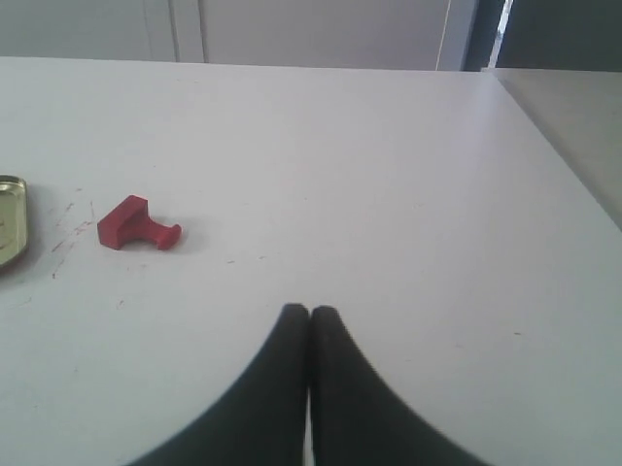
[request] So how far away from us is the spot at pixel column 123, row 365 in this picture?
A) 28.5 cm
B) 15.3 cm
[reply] A) 28.5 cm
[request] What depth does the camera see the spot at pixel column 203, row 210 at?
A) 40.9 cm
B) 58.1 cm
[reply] A) 40.9 cm
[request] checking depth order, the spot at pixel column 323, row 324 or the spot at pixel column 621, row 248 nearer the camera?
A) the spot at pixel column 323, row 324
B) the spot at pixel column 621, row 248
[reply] A) the spot at pixel column 323, row 324
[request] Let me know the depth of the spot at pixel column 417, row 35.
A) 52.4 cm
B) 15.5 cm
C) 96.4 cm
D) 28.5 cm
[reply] C) 96.4 cm
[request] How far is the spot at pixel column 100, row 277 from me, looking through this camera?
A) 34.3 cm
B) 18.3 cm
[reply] A) 34.3 cm
